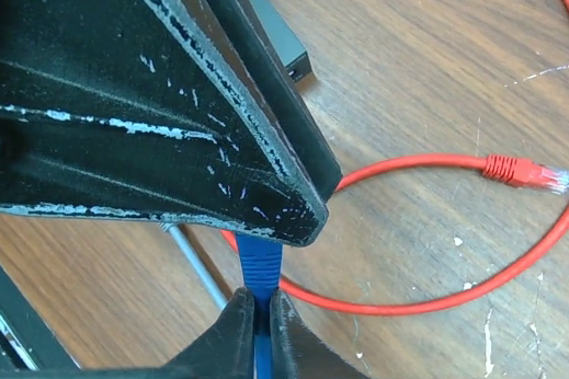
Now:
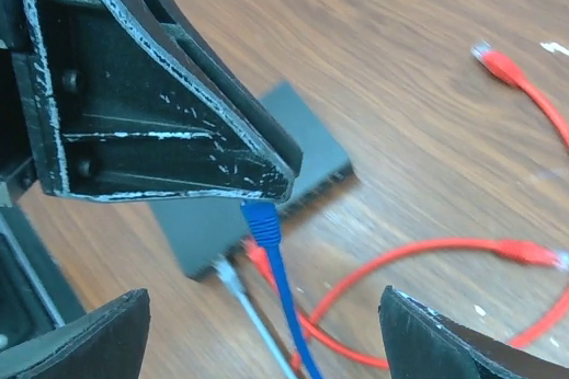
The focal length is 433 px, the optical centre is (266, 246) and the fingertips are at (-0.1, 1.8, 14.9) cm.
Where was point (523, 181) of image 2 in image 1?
[520, 79]
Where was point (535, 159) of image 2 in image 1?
[537, 50]
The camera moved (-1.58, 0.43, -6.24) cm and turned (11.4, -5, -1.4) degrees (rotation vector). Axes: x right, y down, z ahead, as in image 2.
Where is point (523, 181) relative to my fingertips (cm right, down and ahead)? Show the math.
Same point in image 1: (520, 79)
Lens distortion: small
With the camera's turn undone = (520, 79) rotated by (-11.4, 5, 1.4) degrees = (561, 172)
Disparity in x = 561 - 523 = 38 px
Pixels from centre = 561 - 266 = 295 px
Depth = (focal length * move right - pixels from centre * move ahead) / disparity = (433 * (-1.58) - 295 * (-6.24)) / 38 = (-684.14 - (-1840.8)) / 38 = 1156.66 / 38 = 30.4 cm
Right of the camera ≈ 18.3 cm
Down from the camera ≈ -4.7 cm
From the fingertips = (right, down, depth) - fingertips = (18.3, -4.7, 30.4) - (-0.1, 1.8, 14.9) = (18.4, -6.5, 15.5) cm
If I closed now, would that point be between the fingertips? no
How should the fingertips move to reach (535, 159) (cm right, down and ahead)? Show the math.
Same point in image 1: (537, 50)
Lens distortion: small
With the camera's turn undone = (537, 50) rotated by (-11.4, 5, 1.4) degrees = (576, 145)
Disparity in x = 576 - 535 = 41 px
Pixels from centre = 576 - 266 = 310 px
Depth = (focal length * move right - pixels from centre * move ahead) / disparity = (433 * (-1.58) - 310 * (-6.24)) / 41 = (-684.14 - (-1934.4)) / 41 = 1250.26 / 41 = 30.5 cm
Right of the camera ≈ 19.2 cm
Down from the camera ≈ -6.2 cm
From the fingertips = (right, down, depth) - fingertips = (19.2, -6.2, 30.5) - (-0.1, 1.8, 14.9) = (19.3, -8.0, 15.6) cm
If I closed now, would that point be between the fingertips? no
